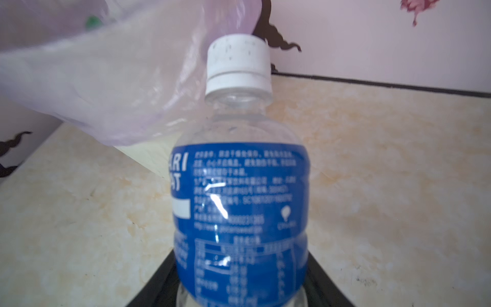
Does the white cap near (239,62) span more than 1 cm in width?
yes
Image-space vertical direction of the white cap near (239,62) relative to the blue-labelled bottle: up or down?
up
